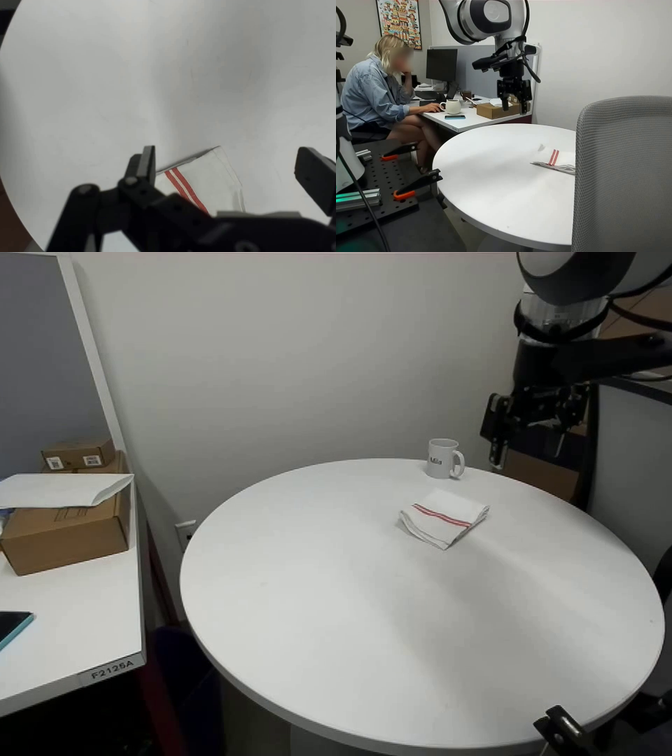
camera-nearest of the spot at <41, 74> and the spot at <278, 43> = spot at <278, 43>
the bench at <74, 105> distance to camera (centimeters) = 41.7
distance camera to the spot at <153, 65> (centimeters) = 37.6
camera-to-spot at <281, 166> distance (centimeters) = 41.6
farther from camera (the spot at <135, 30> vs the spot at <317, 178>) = spot at <135, 30>
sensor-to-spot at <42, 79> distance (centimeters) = 40.6
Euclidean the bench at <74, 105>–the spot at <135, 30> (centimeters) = 15.6
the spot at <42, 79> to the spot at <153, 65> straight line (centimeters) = 17.6
